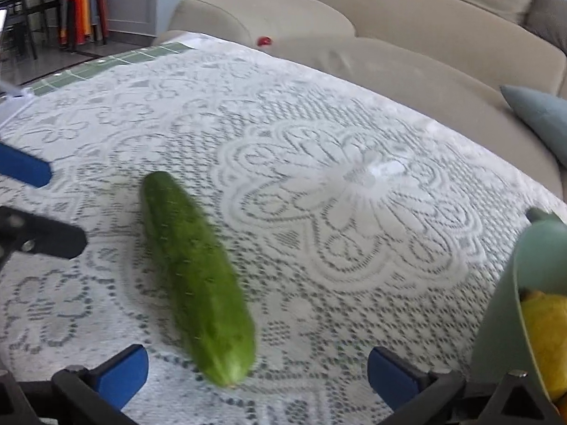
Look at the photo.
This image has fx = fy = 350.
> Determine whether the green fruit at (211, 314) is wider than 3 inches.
no
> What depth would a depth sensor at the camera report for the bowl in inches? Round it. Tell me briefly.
Looks like 7 inches.
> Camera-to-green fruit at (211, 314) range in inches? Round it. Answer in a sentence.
It's 6 inches away.
